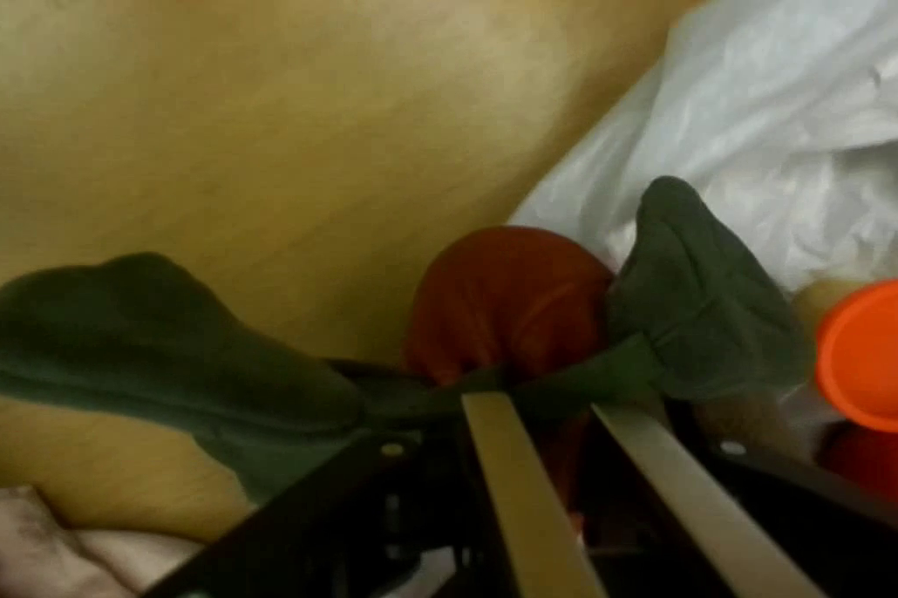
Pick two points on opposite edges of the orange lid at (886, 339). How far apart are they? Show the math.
Actual size ≈ 5.0 cm
Edge pixels: (886, 282), (886, 431)
Apparent size = 431 - 282 = 149 px
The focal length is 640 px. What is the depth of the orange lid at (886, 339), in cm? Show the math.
Depth = focal length * actual size / apparent size = 640 * 5.0 / 149 = 21.5 cm
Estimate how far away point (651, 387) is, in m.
0.131
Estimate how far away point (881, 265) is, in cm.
24.6
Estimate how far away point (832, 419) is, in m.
0.255
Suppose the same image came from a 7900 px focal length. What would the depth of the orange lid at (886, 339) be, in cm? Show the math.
Depth = focal length * actual size / apparent size = 7900 * 5.0 / 149 = 265.1 cm
